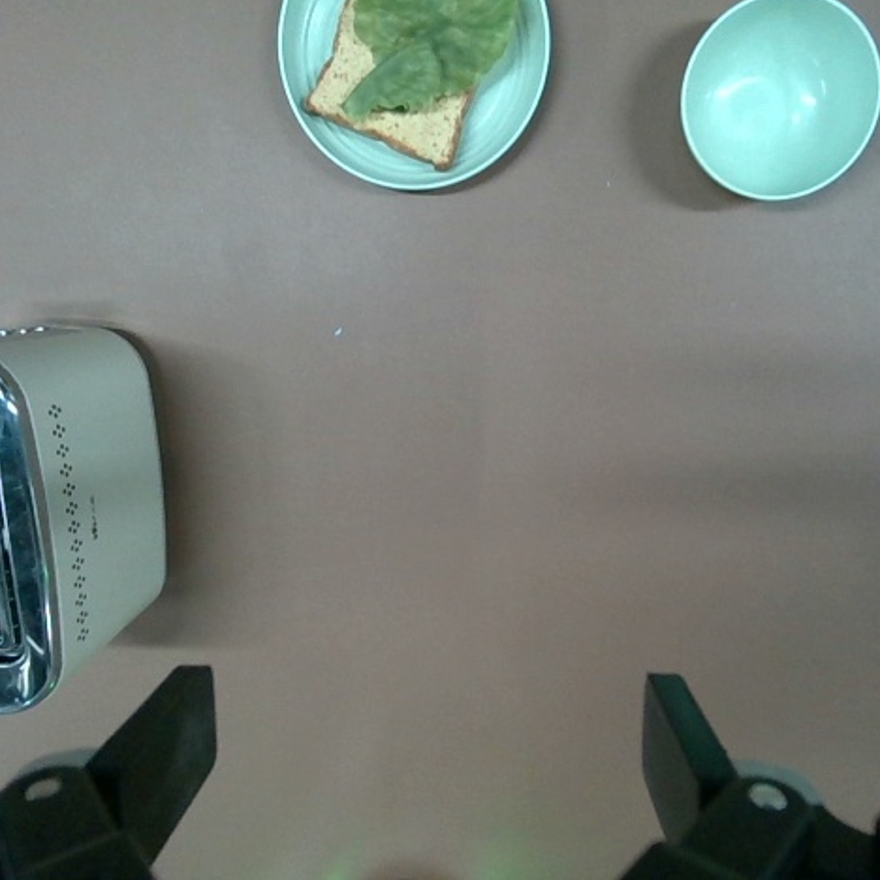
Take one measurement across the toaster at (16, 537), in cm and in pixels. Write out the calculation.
Real size ≈ 25.9 cm
Edges: (16, 328), (16, 709)
Apparent size = 709 - 328 = 381 px
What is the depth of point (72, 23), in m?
0.557
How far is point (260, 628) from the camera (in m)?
0.653
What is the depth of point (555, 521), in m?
0.616
